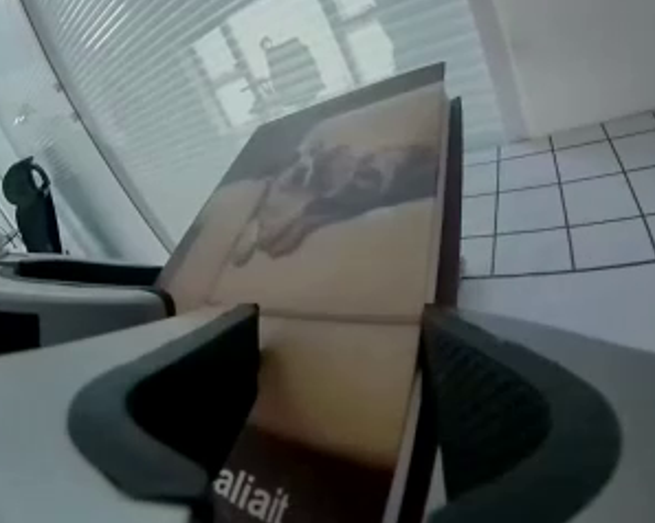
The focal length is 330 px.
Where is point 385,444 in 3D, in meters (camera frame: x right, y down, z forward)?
(0.014, 0.047, 0.084)

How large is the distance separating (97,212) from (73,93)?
1.902 ft

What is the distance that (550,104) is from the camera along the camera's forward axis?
32.2 cm

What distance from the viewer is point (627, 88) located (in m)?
0.268

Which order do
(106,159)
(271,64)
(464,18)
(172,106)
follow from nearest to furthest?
(464,18), (271,64), (172,106), (106,159)

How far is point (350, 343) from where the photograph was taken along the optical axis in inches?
4.00

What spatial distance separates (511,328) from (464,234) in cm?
27.0

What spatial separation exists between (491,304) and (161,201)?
91.8 cm

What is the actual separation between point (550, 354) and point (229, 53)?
1.938 feet

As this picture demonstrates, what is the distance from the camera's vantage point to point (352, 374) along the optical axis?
0.096 m

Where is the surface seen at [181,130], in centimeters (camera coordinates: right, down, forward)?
(-33.0, -27.3, 66.1)

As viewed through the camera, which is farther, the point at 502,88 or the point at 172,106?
the point at 172,106

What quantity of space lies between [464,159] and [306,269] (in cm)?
37.2

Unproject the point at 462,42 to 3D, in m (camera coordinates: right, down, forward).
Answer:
(0.175, -0.263, 0.333)

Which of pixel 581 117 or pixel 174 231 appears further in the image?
pixel 174 231

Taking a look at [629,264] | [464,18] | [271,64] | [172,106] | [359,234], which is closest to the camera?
[359,234]

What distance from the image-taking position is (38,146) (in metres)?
1.094

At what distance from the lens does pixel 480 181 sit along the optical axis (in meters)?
0.362

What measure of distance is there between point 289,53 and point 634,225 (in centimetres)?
48.8

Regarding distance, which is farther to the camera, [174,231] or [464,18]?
[174,231]

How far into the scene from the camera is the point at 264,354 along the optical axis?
11.4cm

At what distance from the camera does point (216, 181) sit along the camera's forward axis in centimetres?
73.4

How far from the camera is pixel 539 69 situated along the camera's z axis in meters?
0.297
